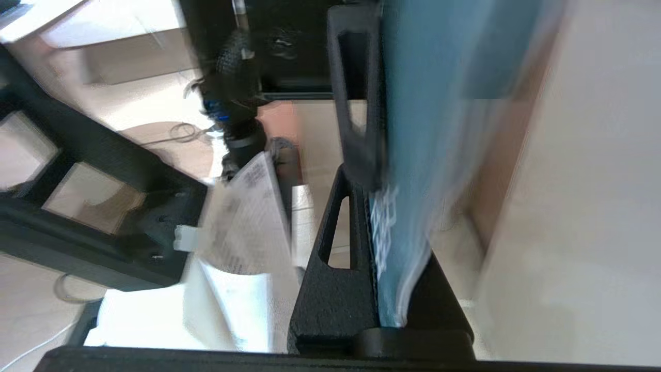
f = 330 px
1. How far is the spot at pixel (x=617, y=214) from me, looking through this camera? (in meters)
Around 0.301m
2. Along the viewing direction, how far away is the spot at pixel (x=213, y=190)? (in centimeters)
Around 28.6cm
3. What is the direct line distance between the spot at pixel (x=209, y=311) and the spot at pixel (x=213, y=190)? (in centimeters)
Around 9.7cm
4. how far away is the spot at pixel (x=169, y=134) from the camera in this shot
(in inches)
Around 66.5in
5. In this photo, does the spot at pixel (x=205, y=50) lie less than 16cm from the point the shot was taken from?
No
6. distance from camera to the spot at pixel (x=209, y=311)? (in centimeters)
Around 24.8cm
